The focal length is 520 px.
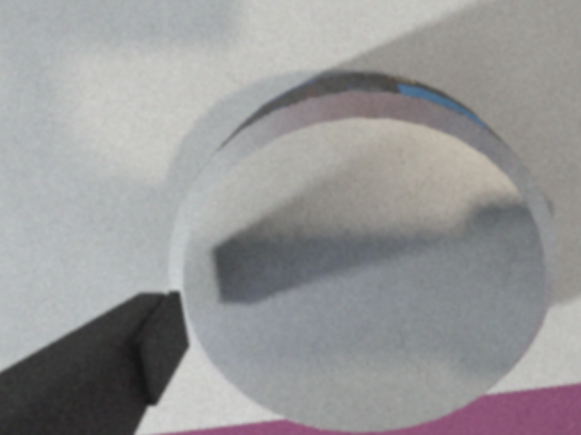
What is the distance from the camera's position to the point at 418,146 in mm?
96

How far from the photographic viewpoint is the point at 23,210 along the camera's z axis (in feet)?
0.499

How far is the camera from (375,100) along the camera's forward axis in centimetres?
9.6

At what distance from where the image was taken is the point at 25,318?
16.6 centimetres

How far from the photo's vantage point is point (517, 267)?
0.103 m

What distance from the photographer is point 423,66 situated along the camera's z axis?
12.3 cm

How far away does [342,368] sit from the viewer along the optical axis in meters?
0.118

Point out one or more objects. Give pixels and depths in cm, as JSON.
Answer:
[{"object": "can", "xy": [363, 256], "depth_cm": 10.6}]

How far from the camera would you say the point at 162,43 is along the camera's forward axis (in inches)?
5.12
